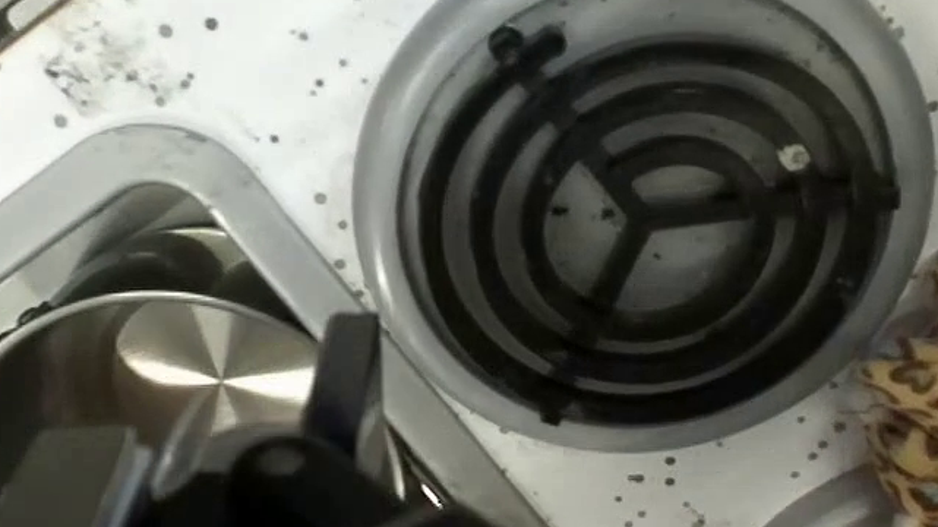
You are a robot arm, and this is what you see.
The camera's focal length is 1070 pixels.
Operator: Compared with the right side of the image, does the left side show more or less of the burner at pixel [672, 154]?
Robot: Less.
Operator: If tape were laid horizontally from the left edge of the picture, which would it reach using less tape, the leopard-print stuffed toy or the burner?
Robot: The burner.
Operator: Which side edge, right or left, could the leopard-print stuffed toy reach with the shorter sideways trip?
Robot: Right.
